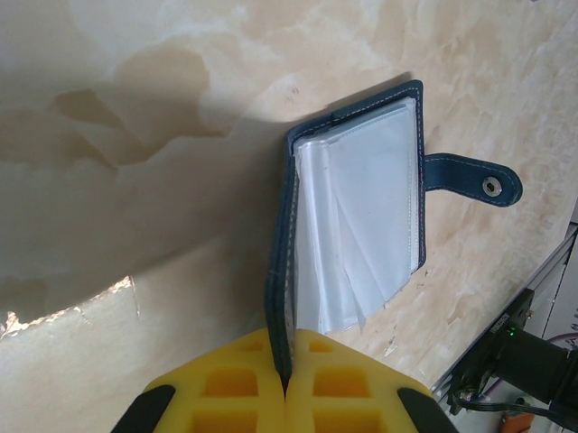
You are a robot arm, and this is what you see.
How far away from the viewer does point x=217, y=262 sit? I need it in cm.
12.4 cm.
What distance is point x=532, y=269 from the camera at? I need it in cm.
45.6 cm.
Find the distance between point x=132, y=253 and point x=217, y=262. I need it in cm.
3.0 cm.
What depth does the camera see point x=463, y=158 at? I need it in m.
0.166 m.
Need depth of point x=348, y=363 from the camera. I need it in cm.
7.1 cm.
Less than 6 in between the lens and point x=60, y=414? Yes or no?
Yes.
